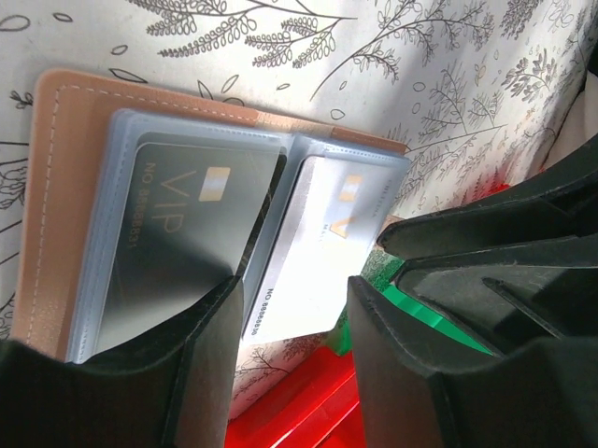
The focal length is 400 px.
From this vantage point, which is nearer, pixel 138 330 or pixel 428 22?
pixel 138 330

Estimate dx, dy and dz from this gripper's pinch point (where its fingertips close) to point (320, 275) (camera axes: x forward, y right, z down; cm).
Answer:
(3.1, 1.1, 0.3)

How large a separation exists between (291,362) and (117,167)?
0.627 feet

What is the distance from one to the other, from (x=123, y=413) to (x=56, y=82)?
68mm

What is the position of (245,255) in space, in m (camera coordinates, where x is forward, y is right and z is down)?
(0.143, -0.019, 0.011)

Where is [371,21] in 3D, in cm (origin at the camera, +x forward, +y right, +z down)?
(14.4, 2.6, -7.2)

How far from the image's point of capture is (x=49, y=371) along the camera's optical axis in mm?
38

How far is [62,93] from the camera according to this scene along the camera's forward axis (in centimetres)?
8.3

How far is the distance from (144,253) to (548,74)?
1.090 feet

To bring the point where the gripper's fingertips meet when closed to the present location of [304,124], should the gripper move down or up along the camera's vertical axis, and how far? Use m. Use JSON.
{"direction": "up", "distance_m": 0.056}

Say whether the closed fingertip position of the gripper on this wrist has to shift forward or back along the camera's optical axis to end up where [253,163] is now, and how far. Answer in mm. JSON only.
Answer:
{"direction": "back", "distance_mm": 25}

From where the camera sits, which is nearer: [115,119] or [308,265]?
[115,119]

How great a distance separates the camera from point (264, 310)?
0.167 m

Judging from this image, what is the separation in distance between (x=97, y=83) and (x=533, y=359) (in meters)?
0.095

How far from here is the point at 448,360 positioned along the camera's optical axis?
6.9 cm

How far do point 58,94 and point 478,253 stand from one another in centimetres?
14.8

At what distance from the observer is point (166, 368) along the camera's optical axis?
64 millimetres

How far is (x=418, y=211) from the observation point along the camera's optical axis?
0.873ft

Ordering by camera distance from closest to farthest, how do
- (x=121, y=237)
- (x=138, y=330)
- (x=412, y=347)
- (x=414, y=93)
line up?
1. (x=412, y=347)
2. (x=121, y=237)
3. (x=138, y=330)
4. (x=414, y=93)

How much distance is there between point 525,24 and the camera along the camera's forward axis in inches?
9.22

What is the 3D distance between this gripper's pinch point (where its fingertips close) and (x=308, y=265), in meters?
0.021

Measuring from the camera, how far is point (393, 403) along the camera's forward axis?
0.073 metres

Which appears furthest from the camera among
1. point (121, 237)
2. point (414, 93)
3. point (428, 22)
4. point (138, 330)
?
point (414, 93)

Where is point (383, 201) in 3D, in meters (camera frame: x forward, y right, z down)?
(0.180, 0.038, -0.010)

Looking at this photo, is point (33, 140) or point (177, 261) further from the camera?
point (177, 261)

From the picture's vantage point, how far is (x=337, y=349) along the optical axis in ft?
0.922

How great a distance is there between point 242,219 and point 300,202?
24 mm
